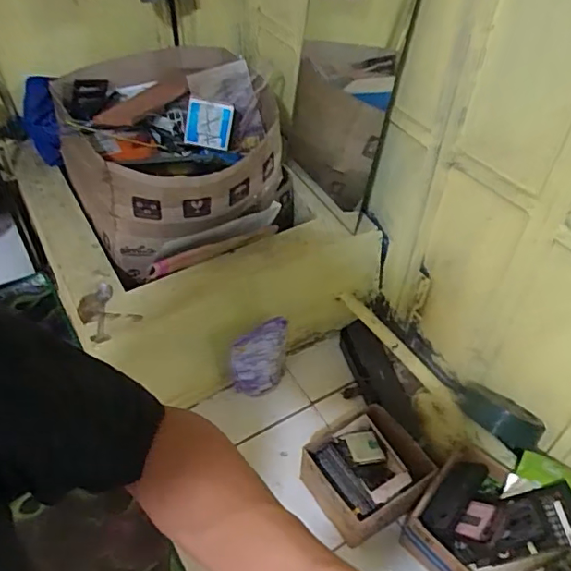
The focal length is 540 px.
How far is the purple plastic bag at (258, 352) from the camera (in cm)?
124.6
